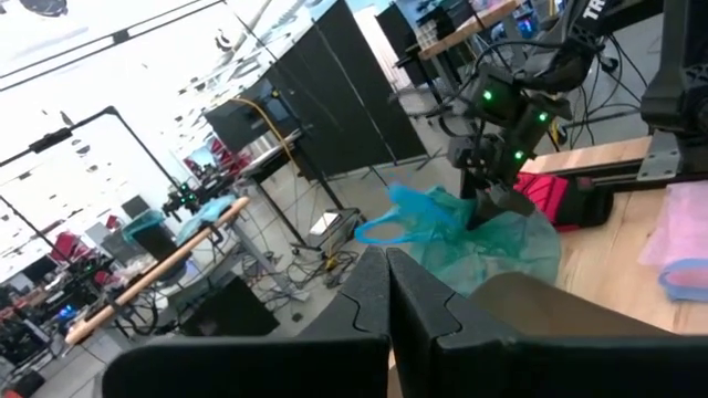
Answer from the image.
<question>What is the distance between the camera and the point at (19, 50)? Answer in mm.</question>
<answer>2590mm</answer>
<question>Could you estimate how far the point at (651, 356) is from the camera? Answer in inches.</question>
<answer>1.4in</answer>
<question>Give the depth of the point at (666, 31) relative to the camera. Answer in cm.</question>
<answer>48.2cm</answer>
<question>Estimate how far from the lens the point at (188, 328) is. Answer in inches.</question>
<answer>89.6in</answer>
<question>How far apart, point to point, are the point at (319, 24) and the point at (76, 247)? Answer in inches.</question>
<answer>109.0in</answer>
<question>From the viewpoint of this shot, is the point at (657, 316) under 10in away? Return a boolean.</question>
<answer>false</answer>
